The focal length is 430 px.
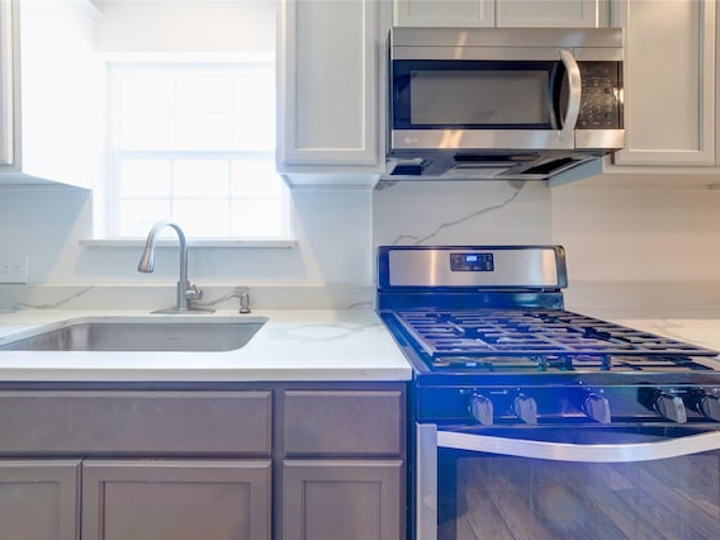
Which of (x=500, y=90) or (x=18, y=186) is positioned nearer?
(x=500, y=90)

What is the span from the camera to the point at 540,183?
1.64 m

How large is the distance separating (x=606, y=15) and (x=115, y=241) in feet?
5.97

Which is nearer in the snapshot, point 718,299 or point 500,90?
point 500,90

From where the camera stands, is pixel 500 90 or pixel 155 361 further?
pixel 500 90

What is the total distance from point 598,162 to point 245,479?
1333 mm

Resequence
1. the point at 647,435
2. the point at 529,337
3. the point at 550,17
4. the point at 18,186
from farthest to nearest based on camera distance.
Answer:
1. the point at 18,186
2. the point at 550,17
3. the point at 529,337
4. the point at 647,435

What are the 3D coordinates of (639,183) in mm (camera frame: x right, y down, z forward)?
(983, -306, 1529)

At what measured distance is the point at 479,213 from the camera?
64.3 inches

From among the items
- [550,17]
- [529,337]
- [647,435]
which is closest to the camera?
[647,435]

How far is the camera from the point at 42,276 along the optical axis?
5.24 feet

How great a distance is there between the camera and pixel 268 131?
1785mm

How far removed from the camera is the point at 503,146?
1.20 m

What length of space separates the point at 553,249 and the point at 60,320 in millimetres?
1730

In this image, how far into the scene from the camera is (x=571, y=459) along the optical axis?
815 millimetres

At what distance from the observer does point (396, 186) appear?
63.7 inches

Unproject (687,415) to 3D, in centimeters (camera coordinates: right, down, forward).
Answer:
(66, 29, 87)

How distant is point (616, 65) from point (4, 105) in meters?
1.77

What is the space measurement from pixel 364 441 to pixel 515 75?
3.47 feet

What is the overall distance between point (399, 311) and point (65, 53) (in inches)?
57.5

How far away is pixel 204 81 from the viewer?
1.76 metres

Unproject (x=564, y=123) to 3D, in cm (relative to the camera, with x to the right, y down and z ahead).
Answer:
(56, -40, 118)

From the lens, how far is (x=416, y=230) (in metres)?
1.62
